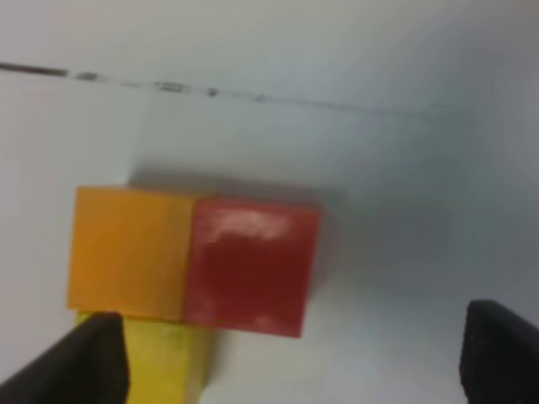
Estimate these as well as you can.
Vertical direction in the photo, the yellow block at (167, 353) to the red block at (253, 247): up.
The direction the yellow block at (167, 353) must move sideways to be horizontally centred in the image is right.
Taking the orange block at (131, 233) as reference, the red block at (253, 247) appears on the right side in the photo.
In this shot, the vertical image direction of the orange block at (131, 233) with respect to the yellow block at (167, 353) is up.
